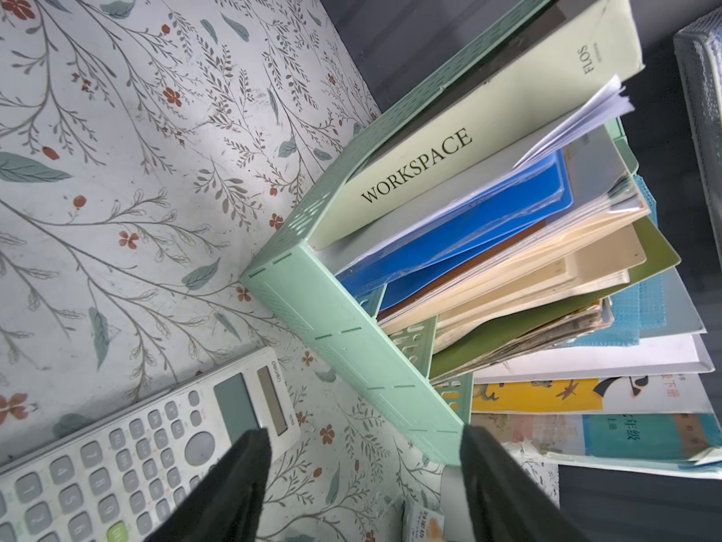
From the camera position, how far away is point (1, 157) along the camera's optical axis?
174mm

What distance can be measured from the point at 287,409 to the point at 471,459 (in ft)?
0.635

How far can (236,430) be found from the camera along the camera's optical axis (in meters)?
0.216

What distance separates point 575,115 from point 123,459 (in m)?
0.287

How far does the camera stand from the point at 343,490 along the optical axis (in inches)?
11.13

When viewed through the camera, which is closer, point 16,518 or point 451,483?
point 16,518

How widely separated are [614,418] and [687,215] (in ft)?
1.259

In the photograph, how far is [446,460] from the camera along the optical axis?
369mm

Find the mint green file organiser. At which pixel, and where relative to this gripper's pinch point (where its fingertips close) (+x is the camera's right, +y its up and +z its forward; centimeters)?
(350, 337), offset (-0.9, -0.3, 16.5)

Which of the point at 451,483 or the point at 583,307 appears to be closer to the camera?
the point at 583,307

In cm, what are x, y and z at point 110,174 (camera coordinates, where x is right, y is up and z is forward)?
(-17.5, 6.3, 21.1)

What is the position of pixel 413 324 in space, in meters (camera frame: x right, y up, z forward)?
(0.054, -0.052, 0.316)

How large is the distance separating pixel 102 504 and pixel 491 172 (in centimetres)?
27.6

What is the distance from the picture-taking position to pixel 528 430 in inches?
12.47

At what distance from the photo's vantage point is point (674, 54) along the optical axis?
0.380m

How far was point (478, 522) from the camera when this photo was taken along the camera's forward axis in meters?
0.083

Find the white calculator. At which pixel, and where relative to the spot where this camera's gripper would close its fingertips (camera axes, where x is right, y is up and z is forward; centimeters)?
[115, 446], offset (-13.6, -4.1, 7.3)

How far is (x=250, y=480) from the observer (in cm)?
8.1

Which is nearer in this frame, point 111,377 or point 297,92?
point 111,377
